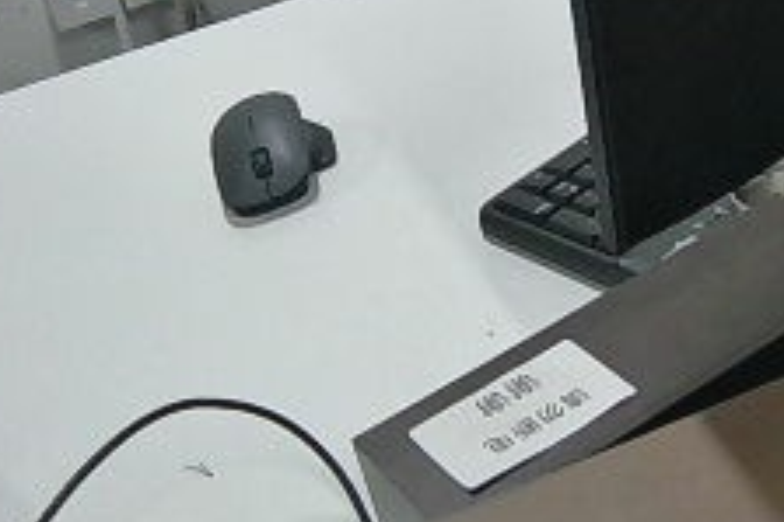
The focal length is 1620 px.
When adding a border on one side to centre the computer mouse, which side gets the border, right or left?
Left

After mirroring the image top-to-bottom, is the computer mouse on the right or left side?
Left

